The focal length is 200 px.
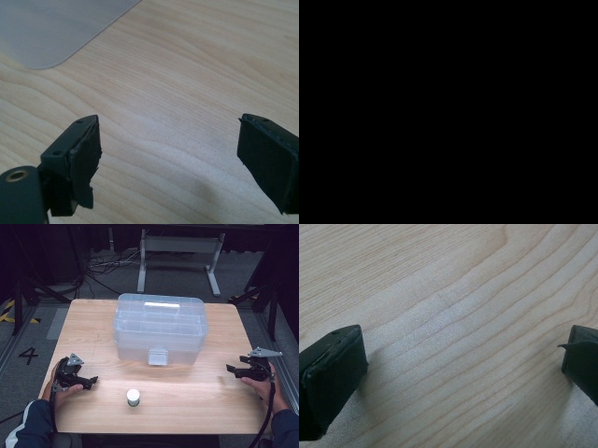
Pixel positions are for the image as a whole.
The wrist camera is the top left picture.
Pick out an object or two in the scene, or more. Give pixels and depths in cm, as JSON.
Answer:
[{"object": "box", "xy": [43, 28], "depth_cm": 21.5}]

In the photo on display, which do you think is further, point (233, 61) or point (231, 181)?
point (233, 61)

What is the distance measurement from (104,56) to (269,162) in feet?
0.527

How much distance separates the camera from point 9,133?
14.8 cm

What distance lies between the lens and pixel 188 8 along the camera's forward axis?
0.752 ft

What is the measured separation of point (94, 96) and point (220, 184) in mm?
112

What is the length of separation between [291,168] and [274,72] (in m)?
0.136

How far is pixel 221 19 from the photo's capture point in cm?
21.7

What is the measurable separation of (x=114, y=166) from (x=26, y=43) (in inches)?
6.33

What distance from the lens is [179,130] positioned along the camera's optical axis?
0.145 meters

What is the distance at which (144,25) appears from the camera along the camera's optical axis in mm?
214

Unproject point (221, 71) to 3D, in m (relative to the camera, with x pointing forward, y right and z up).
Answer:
(0.176, 0.063, 0.035)

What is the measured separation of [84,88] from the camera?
169 mm

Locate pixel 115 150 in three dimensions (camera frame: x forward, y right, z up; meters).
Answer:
(0.139, -0.023, -0.026)

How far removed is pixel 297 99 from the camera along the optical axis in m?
0.157

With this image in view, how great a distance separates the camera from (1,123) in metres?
0.152

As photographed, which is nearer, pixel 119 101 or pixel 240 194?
pixel 240 194

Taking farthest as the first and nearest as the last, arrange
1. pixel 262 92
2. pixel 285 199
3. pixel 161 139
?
pixel 262 92
pixel 161 139
pixel 285 199
